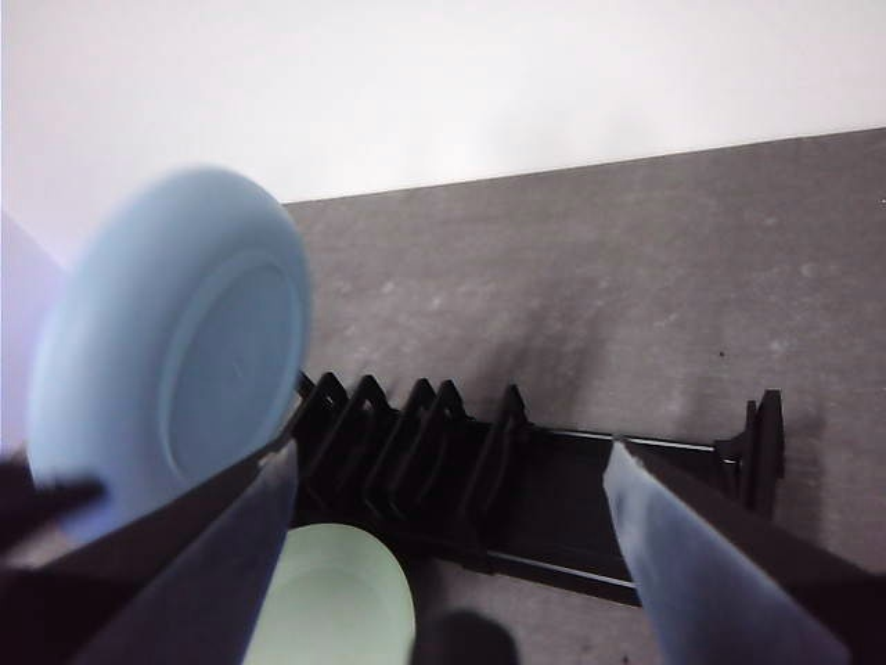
1. Which horizontal and vertical shift centers the end effector on the green plate at (337, 606), in m? Leave out the unit. Use signs: + is right and up.
[-0.086, -0.286]
2. Is the blue plate at (170, 352) still farther away than 0.3 m along the line the tool tip is pointing? Answer yes or no.
No.
3. Would you need to slide right to line up with the blue plate at (170, 352)? Answer yes or no.
No.
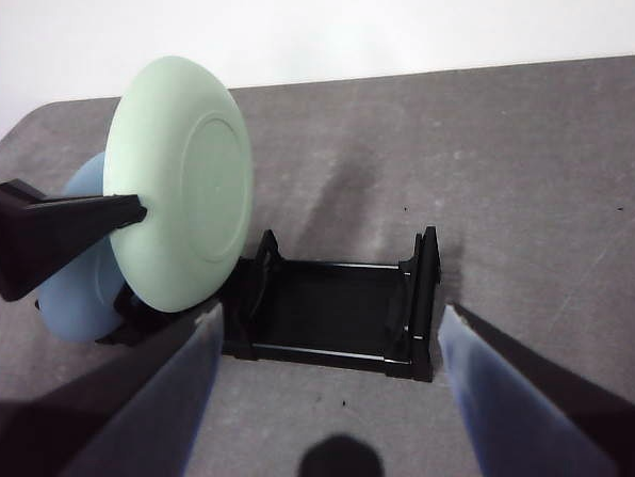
4. Is the green plate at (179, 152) still farther away than 0.3 m along the line the tool tip is pointing? Answer yes or no.
No.
5. Would you need to slide right to line up with the green plate? Answer yes or no.
No.
